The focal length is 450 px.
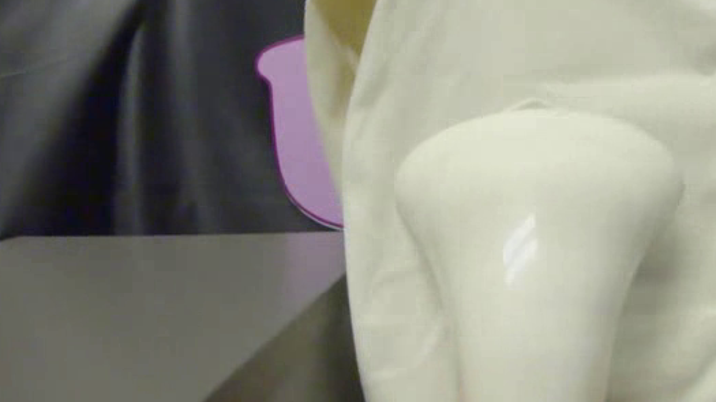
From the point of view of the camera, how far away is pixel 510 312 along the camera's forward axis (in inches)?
4.21

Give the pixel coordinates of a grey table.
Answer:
(102, 339)

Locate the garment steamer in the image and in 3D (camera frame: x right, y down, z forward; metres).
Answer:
(532,299), at (0.044, 0.029, 0.106)

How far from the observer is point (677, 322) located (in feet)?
0.46

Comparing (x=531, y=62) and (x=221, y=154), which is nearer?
(x=531, y=62)

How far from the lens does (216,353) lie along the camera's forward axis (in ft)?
0.47

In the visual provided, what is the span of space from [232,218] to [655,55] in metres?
0.61

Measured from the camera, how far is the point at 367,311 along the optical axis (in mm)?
186

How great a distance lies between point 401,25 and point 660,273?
16.5 cm

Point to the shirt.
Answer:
[662, 135]

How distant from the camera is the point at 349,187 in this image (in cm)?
19.8

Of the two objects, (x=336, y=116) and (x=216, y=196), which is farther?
(x=216, y=196)

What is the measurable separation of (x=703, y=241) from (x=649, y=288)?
0.107ft

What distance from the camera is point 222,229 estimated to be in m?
0.67

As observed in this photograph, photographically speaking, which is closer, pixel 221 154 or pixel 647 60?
pixel 647 60

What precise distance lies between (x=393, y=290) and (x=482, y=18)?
0.14 metres

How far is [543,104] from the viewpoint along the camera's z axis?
0.16 meters

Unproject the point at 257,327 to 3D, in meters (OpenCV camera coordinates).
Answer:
(-0.041, 0.052, 0.162)

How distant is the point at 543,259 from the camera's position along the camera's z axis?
0.357 ft

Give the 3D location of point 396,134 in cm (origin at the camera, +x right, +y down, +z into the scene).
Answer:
(1.5, -3.2, 18.5)
